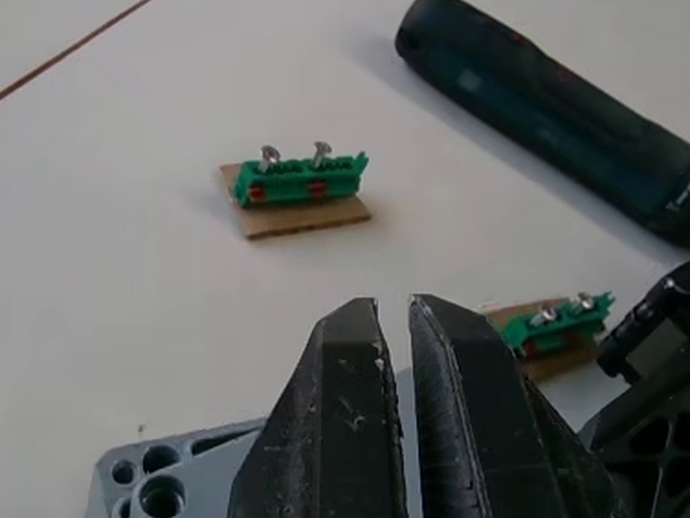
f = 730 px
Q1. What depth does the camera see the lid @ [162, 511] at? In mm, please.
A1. About 155 millimeters.

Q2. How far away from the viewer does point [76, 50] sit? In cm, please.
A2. About 26.0 centimeters.

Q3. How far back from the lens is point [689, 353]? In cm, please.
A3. About 16.8 centimeters.

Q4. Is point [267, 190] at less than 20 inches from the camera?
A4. Yes.

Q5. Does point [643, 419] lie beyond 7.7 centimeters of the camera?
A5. Yes.

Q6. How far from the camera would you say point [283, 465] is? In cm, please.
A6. About 6.8 centimeters.

